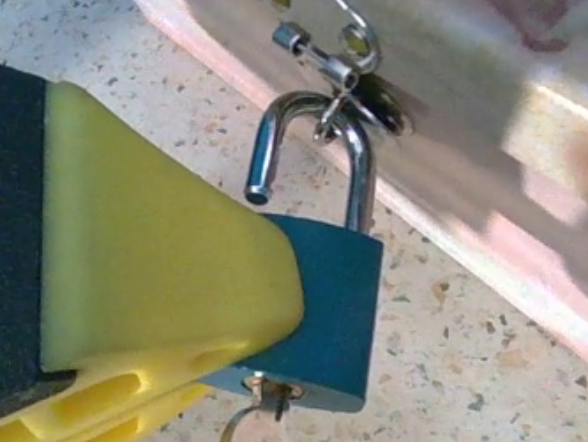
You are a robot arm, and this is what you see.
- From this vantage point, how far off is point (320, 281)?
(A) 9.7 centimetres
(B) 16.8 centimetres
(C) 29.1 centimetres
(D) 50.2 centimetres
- A
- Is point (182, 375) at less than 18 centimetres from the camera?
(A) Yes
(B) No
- A
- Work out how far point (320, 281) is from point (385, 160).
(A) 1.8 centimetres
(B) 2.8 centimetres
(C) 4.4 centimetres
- C
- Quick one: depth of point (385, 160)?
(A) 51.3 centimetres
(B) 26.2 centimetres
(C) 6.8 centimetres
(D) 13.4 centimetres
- D
